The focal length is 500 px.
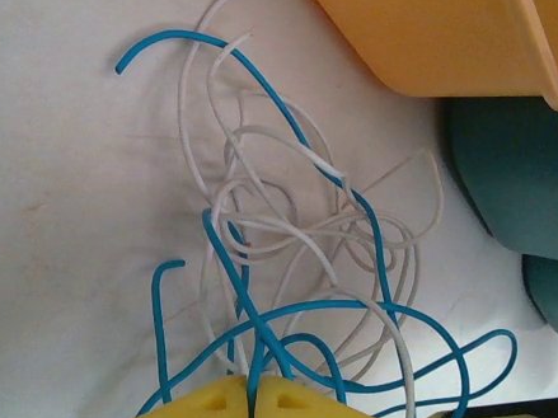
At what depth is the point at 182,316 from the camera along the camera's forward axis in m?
0.13

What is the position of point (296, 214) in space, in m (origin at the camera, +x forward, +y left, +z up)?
(0.165, -0.006, -0.002)

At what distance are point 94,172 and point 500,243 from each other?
0.27m

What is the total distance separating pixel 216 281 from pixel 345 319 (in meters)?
0.07

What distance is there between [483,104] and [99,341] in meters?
0.18

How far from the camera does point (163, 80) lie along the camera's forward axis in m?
0.12

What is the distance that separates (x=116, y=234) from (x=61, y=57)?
0.04m

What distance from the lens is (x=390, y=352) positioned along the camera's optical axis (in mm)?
220

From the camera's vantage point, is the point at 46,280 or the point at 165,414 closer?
the point at 165,414

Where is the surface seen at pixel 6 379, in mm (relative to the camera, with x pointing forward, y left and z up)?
(98, 56, -35)

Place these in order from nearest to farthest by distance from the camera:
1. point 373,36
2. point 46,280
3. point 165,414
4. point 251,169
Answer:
1. point 165,414
2. point 46,280
3. point 251,169
4. point 373,36

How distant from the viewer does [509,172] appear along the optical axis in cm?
22.3

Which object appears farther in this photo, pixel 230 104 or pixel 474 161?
pixel 474 161

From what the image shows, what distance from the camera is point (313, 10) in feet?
0.54

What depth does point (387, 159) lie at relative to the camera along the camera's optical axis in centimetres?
20.7

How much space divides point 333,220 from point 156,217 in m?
0.07

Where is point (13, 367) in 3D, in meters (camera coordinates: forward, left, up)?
(0.099, 0.055, -0.033)

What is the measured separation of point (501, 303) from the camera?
325 millimetres

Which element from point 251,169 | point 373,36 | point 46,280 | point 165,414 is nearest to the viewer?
point 165,414

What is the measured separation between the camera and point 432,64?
164 millimetres

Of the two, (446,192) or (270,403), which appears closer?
(270,403)

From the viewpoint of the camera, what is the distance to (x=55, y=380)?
10.6 centimetres
